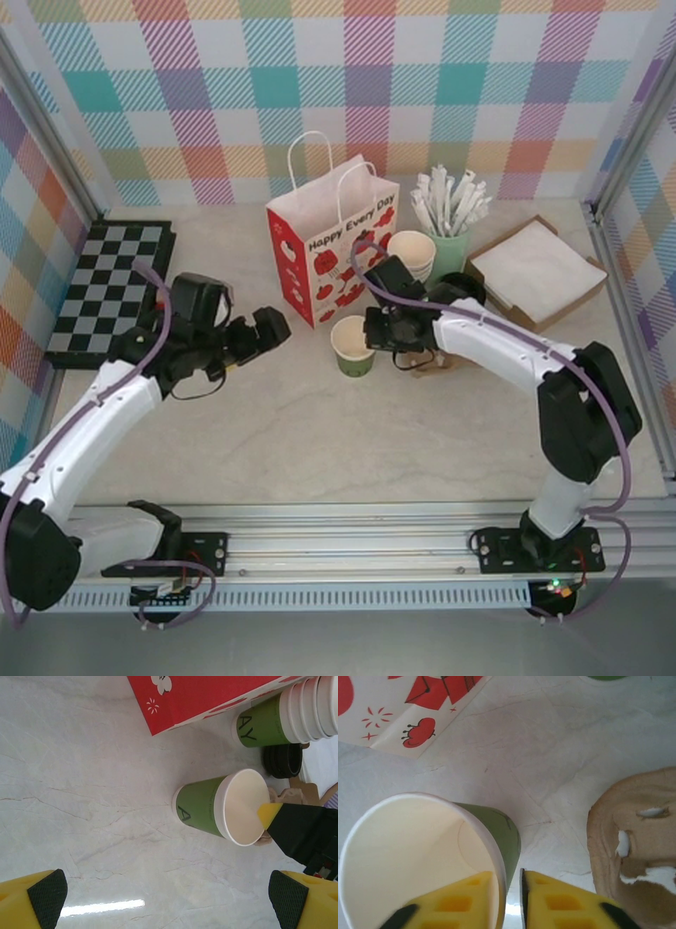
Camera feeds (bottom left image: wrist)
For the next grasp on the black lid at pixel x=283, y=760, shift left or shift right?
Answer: Right
